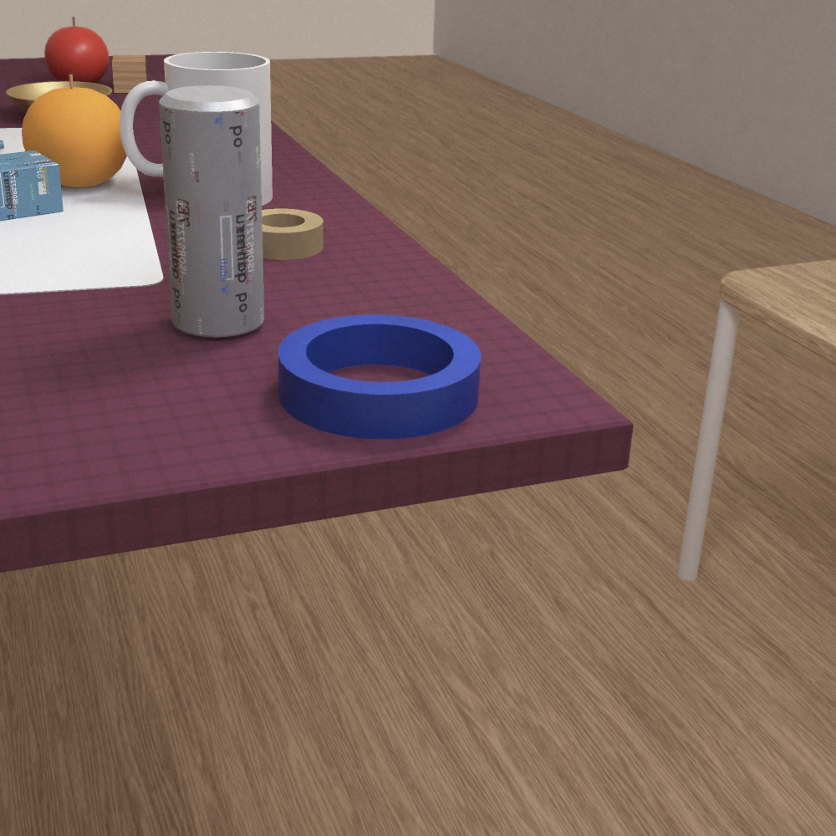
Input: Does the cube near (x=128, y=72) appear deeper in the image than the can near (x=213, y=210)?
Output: Yes
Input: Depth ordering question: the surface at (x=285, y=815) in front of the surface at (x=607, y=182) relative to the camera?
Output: Yes
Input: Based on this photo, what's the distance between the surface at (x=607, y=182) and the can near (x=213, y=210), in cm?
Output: 323 cm
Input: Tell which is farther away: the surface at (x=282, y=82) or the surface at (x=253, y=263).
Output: The surface at (x=282, y=82)
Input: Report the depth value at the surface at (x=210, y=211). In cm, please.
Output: 64 cm
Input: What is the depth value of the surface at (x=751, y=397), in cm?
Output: 232 cm
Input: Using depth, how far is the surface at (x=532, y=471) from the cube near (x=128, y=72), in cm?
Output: 87 cm
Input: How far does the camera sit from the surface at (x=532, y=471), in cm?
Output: 59 cm
